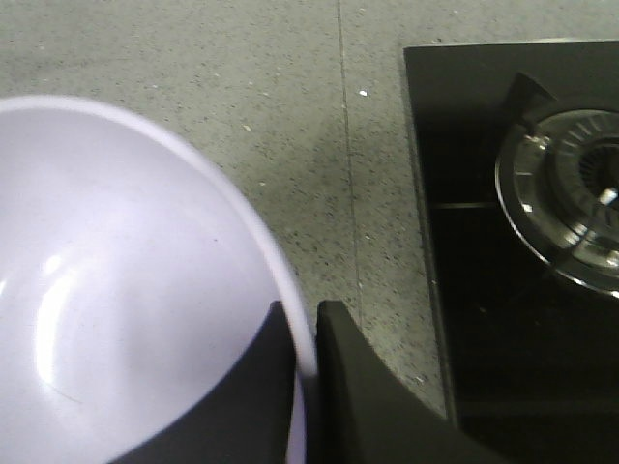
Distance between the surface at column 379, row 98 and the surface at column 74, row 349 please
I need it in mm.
359 mm
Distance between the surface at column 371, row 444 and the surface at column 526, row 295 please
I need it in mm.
334 mm
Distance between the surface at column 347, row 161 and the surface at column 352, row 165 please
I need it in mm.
6 mm
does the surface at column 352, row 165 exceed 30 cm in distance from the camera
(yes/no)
yes
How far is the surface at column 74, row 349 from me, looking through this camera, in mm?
161 mm
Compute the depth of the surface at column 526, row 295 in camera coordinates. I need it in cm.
35.8 cm
